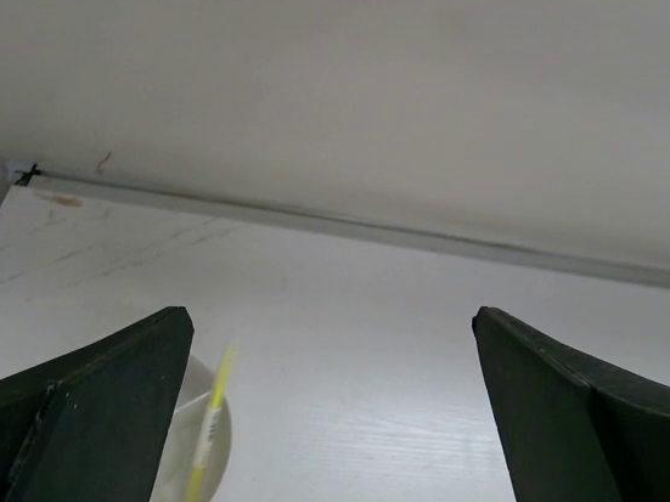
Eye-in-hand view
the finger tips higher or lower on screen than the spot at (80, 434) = higher
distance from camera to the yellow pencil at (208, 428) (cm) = 33
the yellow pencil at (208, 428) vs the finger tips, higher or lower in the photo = lower
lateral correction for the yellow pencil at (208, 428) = left
